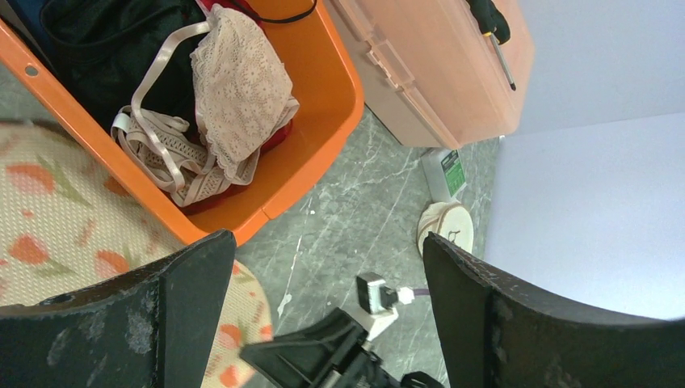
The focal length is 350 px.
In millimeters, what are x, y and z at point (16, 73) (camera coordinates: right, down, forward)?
(-200, -75, 212)

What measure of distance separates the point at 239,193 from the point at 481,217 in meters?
0.720

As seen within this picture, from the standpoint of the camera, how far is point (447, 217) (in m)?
0.707

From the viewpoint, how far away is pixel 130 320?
0.076 m

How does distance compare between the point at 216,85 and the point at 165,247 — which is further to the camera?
the point at 165,247

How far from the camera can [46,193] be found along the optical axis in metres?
0.262

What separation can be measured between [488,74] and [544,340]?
1.514ft

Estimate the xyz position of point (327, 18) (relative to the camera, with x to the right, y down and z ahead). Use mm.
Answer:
(-16, -201, 392)

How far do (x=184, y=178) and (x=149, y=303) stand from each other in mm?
250

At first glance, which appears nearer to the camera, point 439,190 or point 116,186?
point 116,186

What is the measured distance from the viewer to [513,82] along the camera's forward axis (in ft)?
1.588

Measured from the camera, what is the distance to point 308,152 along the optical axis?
38.7 cm

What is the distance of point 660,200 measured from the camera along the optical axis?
0.746 m

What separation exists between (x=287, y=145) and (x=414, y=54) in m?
0.202

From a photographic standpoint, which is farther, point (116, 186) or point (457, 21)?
point (457, 21)

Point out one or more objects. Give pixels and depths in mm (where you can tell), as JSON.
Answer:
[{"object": "beige lace bra", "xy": [238, 89]}, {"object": "orange bin", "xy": [323, 121], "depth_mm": 434}]

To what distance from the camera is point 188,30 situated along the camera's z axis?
0.277 m

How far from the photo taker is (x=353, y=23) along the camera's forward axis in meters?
0.425
